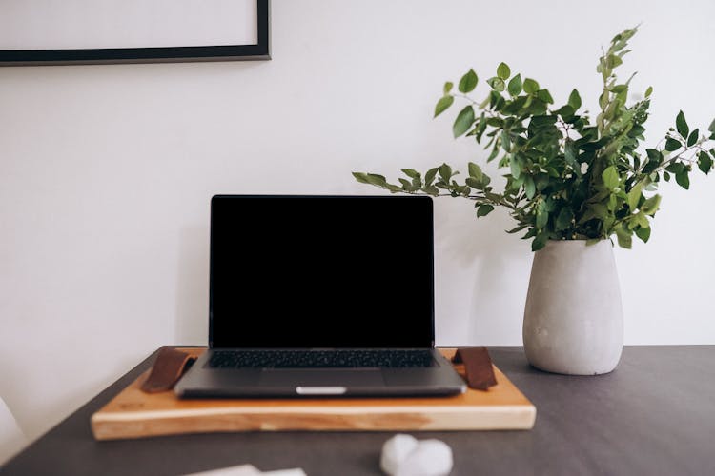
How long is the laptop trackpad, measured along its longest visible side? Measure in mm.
137 mm
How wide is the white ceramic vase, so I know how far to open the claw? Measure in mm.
125 mm
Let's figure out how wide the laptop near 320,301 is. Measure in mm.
301 mm
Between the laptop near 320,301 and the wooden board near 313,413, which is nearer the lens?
the wooden board
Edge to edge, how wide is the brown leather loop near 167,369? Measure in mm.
35 mm
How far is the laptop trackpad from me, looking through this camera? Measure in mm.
652 mm
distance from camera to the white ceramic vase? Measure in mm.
731 mm
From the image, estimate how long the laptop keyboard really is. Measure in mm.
284 mm
